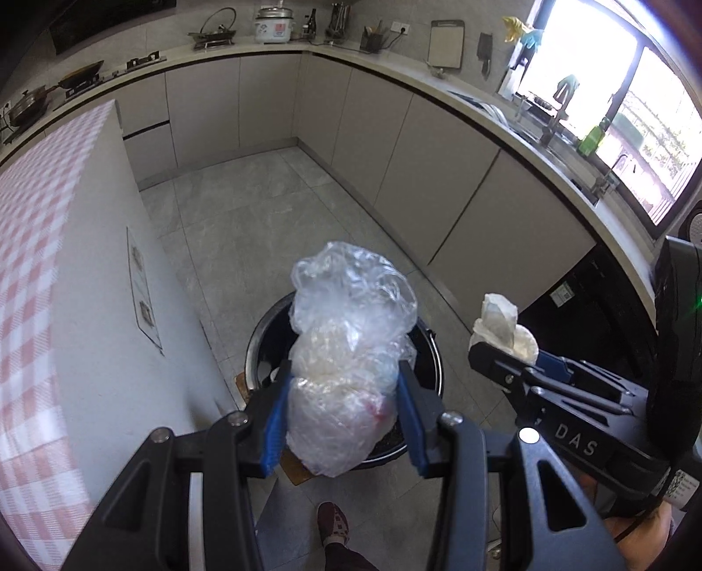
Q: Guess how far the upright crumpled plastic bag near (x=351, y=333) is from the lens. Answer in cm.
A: approximately 9.6 cm
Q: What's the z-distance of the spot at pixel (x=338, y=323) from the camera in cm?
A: approximately 9.8 cm
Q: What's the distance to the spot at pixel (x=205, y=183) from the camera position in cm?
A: approximately 138.4 cm
